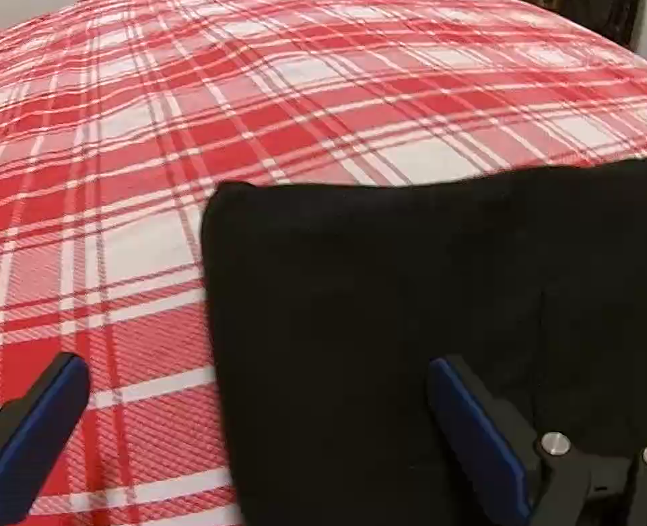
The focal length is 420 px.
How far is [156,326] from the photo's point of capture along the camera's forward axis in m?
0.165

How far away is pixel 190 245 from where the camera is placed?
0.654ft

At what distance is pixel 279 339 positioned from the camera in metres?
0.144

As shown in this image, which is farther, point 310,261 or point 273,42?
point 273,42

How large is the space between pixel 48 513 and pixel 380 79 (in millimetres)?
370

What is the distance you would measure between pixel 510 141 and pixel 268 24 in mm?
350

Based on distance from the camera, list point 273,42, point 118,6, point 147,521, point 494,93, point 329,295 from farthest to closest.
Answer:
point 118,6, point 273,42, point 494,93, point 329,295, point 147,521

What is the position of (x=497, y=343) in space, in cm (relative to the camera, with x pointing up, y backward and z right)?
(-2.9, -13.9, 6.4)

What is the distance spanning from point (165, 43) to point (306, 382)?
0.484 metres

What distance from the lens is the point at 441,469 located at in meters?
0.109

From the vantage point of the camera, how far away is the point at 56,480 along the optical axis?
0.369 feet

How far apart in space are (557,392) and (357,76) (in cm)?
29.8

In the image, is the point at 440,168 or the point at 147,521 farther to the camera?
the point at 440,168

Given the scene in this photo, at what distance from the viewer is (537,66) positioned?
0.386 metres

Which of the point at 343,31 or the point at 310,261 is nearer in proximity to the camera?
the point at 310,261

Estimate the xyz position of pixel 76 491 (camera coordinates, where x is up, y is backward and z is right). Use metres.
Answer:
(-0.085, -0.112, -0.084)

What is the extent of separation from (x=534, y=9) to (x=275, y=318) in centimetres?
84.6

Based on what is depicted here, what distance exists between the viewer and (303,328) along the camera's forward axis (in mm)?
146

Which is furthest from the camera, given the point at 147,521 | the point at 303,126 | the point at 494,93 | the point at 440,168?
the point at 494,93

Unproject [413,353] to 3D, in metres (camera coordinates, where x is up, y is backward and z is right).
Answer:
(-0.031, -0.137, 0.031)

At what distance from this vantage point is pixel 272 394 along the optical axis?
131mm

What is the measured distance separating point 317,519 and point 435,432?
0.044m

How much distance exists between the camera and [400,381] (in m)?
0.131
